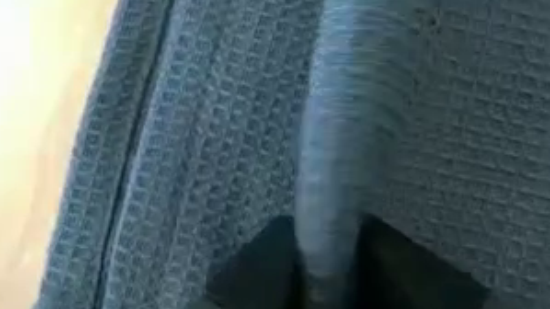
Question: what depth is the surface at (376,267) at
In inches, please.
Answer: From the viewpoint of this photo, the surface at (376,267) is 3.4in away.

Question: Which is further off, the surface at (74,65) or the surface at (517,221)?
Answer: Seen from the camera, of the surface at (74,65) and the surface at (517,221) the further one is the surface at (74,65).

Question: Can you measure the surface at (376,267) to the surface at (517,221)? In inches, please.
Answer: As the crow flies, the surface at (376,267) to the surface at (517,221) is 1.3in.

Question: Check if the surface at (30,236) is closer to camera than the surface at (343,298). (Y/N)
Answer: N

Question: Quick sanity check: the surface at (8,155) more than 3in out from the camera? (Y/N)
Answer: Y

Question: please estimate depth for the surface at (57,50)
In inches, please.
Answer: The scene depth at the surface at (57,50) is 6.0in.

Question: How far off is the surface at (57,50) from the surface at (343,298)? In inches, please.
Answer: Measured point to point, the surface at (343,298) and the surface at (57,50) are 4.1in apart.

